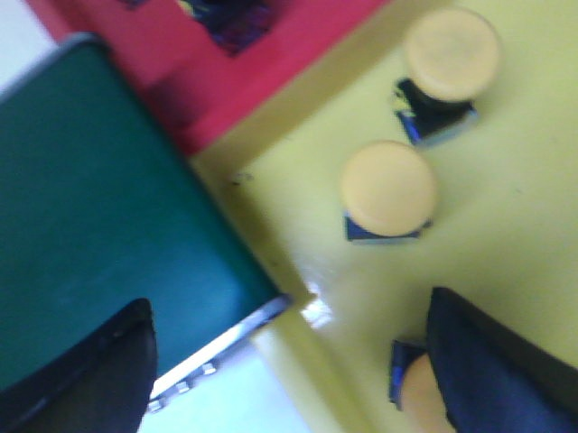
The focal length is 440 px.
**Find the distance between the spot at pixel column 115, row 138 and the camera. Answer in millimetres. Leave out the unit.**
205

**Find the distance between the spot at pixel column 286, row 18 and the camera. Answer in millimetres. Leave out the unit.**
277

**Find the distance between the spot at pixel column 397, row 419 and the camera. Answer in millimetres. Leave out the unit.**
230

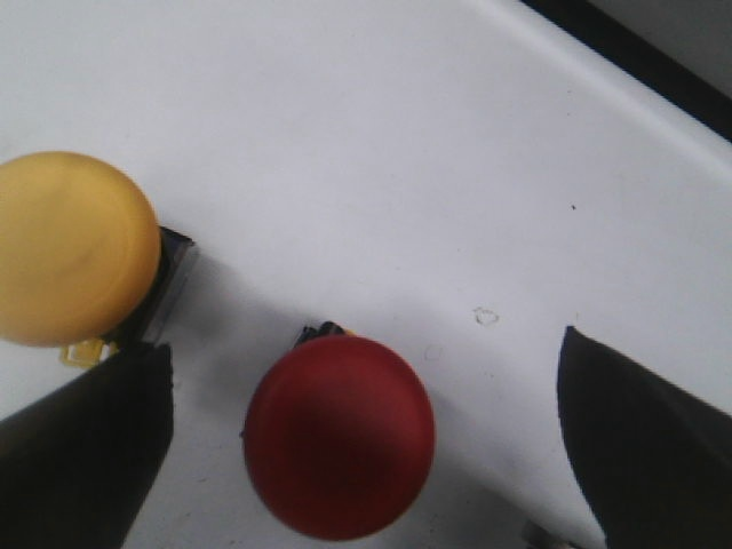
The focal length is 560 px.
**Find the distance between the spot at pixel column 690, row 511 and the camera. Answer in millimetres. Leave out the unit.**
69

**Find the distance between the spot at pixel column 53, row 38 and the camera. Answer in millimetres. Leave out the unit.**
187

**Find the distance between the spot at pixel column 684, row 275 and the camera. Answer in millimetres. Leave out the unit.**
217

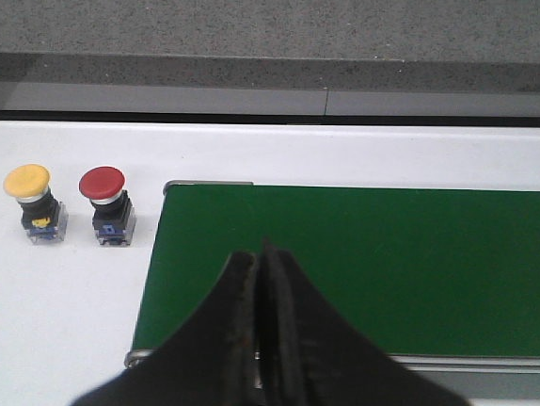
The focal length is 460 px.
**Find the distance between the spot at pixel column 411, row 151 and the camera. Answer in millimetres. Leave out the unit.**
544

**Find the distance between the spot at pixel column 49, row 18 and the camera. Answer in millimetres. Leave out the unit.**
545

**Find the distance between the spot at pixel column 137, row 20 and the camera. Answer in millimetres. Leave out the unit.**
547

